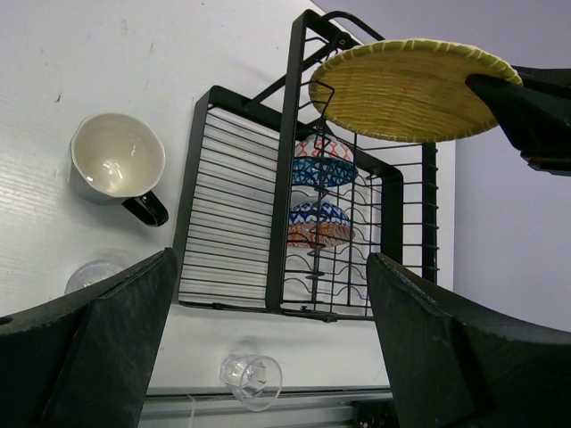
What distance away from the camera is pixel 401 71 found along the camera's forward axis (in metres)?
0.283

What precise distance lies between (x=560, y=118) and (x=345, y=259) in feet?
1.382

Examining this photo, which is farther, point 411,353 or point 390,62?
point 390,62

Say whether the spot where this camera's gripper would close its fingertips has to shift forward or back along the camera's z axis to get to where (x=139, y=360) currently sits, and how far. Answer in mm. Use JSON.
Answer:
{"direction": "back", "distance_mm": 37}

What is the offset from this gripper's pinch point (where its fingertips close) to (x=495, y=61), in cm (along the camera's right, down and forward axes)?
(15.3, -12.5, 9.1)

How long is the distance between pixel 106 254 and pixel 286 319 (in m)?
0.283

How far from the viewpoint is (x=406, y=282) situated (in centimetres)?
10.4

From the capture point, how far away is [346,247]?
2.060ft

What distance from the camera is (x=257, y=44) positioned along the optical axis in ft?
1.904

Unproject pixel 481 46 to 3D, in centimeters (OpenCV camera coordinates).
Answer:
(41.9, -36.0, 73.4)

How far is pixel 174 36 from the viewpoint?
492mm

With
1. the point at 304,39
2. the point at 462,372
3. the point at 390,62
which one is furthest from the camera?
the point at 304,39

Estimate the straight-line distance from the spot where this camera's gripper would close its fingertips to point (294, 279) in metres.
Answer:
0.419

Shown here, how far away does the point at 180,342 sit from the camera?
1.471 ft

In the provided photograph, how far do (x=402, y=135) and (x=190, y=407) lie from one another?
0.420 meters

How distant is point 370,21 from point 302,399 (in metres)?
0.723

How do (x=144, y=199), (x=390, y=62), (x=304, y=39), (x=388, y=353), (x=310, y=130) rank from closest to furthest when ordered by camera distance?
(x=388, y=353) → (x=390, y=62) → (x=304, y=39) → (x=144, y=199) → (x=310, y=130)

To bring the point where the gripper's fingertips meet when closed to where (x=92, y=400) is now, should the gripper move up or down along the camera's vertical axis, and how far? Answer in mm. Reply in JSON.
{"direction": "down", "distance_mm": 28}

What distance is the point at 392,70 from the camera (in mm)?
283

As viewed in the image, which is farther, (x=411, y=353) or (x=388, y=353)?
(x=388, y=353)

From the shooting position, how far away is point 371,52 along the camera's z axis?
0.253 m

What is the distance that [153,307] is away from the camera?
0.122 metres

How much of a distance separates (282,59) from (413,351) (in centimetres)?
60.5

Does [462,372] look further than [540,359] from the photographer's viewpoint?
Yes

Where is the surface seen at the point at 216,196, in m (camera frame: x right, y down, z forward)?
(-0.097, -0.028, 0.499)

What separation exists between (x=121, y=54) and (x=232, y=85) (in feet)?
0.527

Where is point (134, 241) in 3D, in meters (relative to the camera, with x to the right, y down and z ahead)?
(-0.185, 0.031, 0.429)
